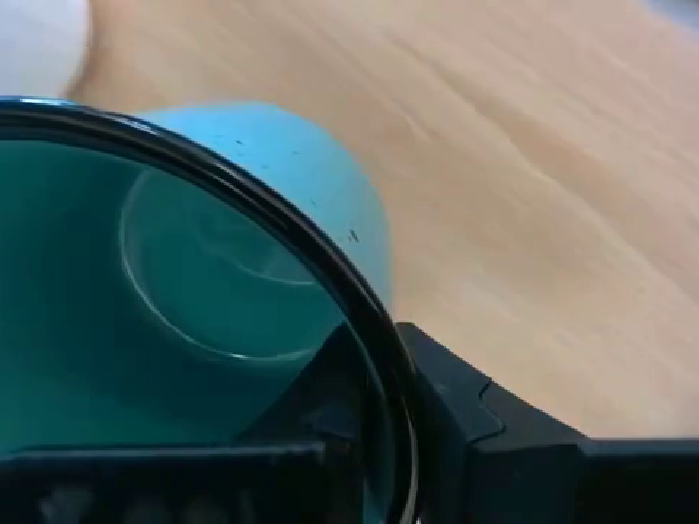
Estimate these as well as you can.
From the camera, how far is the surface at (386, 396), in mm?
Roughly 80 millimetres from the viewpoint.
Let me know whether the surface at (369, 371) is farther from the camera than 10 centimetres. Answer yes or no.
no
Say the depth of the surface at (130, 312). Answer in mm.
About 145 millimetres from the camera.
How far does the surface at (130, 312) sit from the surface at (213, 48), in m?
Around 0.109 metres, point to point.
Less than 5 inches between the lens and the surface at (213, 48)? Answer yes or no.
no
